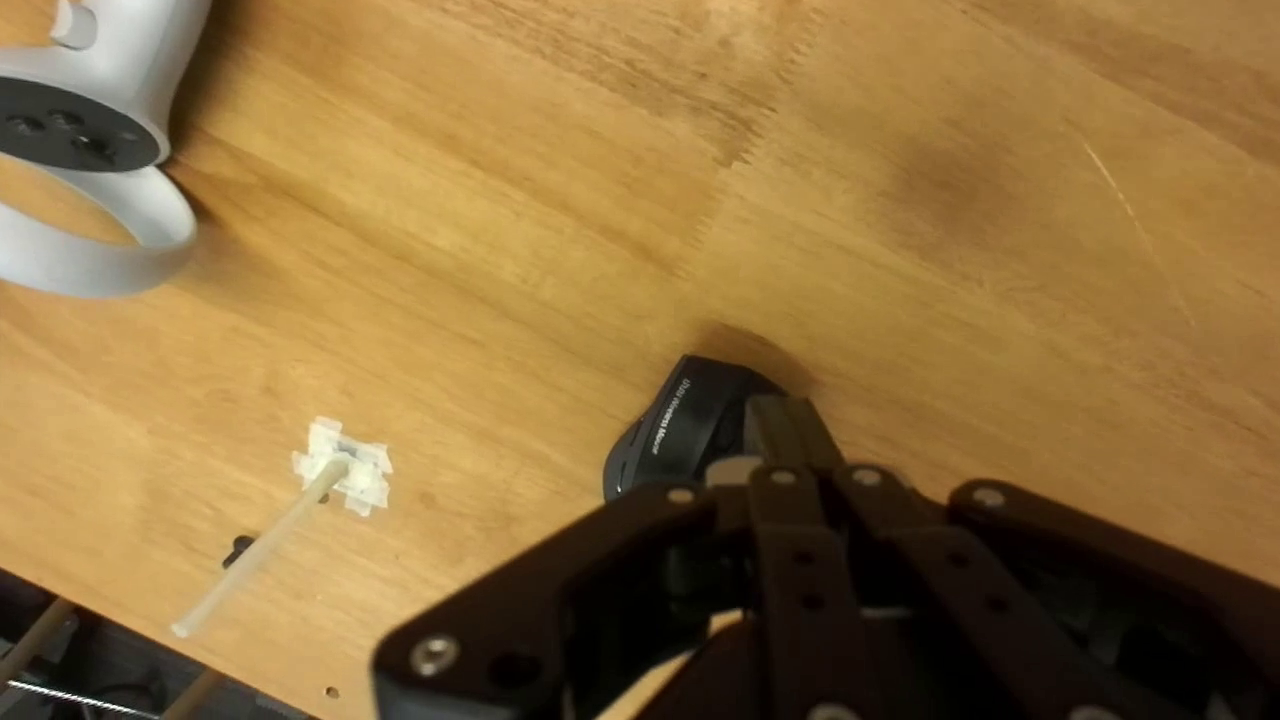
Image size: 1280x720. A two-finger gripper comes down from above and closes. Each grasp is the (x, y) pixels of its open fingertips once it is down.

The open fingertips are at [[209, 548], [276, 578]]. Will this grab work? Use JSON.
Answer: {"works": true}

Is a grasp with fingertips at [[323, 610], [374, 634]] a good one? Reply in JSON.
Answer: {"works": false, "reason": "misses"}

